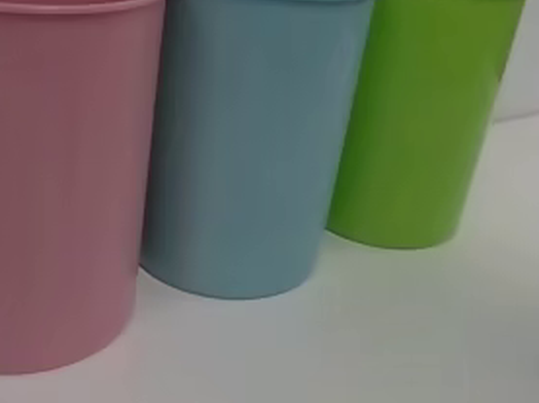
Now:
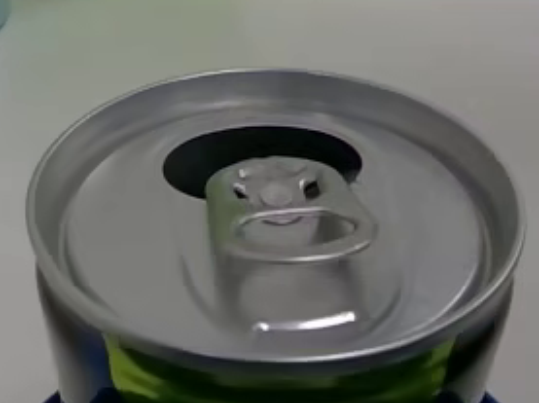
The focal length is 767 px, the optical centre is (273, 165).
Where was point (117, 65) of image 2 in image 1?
[389, 312]
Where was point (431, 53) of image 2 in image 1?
out of view
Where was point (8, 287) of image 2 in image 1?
out of view
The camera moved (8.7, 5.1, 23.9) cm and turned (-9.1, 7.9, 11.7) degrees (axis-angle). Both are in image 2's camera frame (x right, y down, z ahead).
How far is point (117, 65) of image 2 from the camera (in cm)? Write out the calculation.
In image 1: (389, 312)
Lens distortion: small
Without the rotation = (389, 312) rotated by (9.1, -7.9, -11.7) degrees = (296, 173)
Disparity in x = 296 − 117 = 179 px
Pixels from centre = 296 − 273 = 23 px
Depth = (focal length × move right − pixels from centre × move ahead) / disparity = (767 × 8.7 − 23 × 23.9) / 179 = (6672.9 − 549.7) / 179 = 6123.2 / 179 = 34.2 cm
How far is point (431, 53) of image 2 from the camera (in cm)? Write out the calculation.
In image 1: out of view, so can't triangulate
Estimated depth ≈ 35.6 cm
